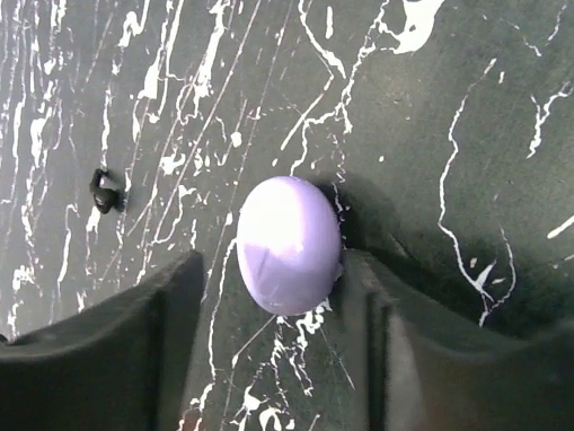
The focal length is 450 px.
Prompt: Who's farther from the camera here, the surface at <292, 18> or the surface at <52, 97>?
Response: the surface at <52, 97>

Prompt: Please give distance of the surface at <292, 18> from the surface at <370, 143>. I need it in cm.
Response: 6.2cm

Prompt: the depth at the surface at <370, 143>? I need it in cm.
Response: 15.0cm

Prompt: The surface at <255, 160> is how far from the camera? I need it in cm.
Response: 19.0cm

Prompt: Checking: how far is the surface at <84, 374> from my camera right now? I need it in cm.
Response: 6.4cm

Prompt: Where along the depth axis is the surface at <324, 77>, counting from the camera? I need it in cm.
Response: 16.2cm

